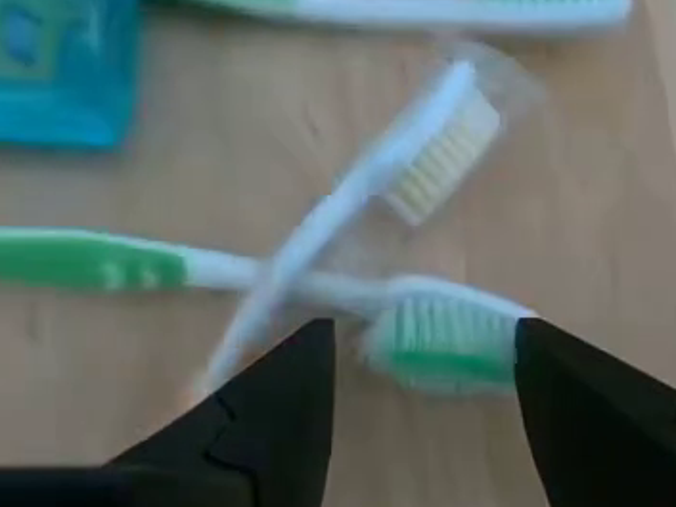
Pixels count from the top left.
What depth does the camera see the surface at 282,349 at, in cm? Approximately 9.1cm
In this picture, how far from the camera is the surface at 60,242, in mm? Approximately 117mm
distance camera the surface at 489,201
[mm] Approximately 125mm
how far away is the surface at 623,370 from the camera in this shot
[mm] Approximately 81mm
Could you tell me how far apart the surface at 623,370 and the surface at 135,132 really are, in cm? Approximately 10.0cm
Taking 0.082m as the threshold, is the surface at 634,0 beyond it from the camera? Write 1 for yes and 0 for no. 1
